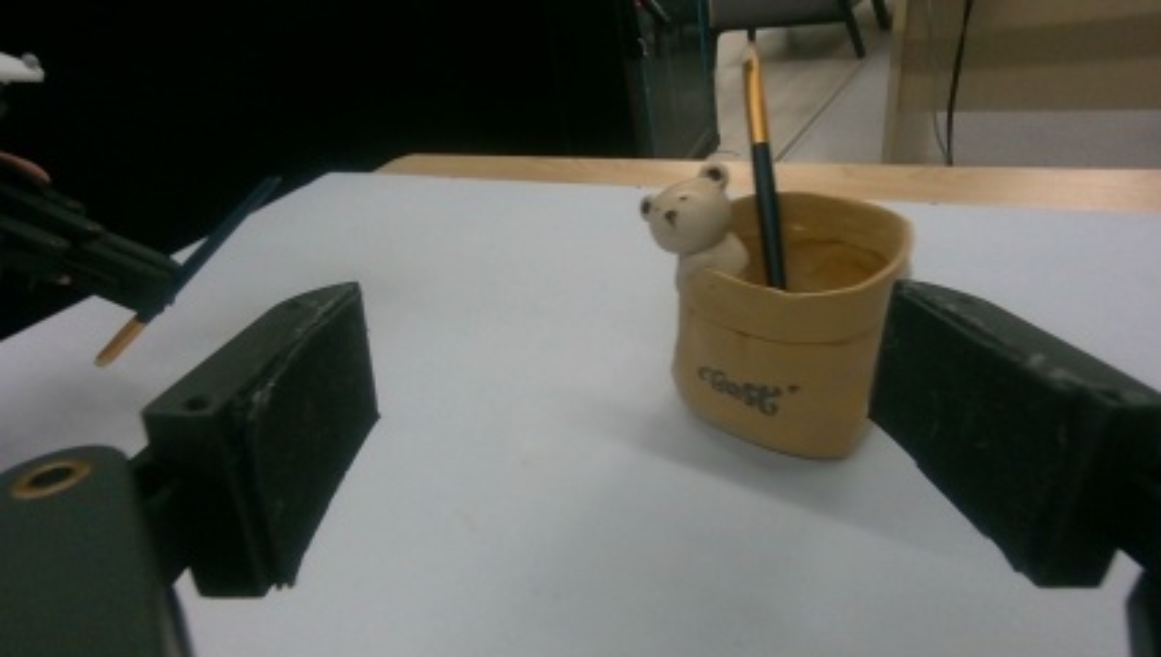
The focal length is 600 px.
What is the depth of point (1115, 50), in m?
1.120
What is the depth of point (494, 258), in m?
0.416
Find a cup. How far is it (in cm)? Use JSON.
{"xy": [787, 340], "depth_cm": 19.1}
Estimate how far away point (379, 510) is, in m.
0.249
